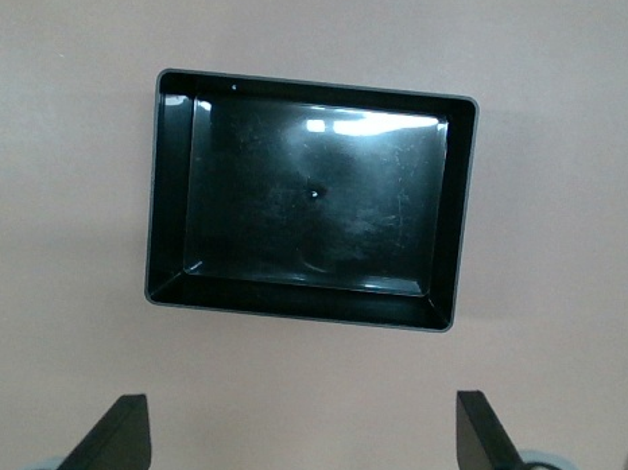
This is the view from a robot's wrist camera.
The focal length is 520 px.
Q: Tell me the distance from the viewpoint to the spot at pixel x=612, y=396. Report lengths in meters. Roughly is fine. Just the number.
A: 0.64
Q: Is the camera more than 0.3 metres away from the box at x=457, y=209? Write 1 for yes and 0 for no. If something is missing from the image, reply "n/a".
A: 1
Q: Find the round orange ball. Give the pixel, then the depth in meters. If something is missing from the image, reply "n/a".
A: n/a
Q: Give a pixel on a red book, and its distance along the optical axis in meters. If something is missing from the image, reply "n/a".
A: n/a
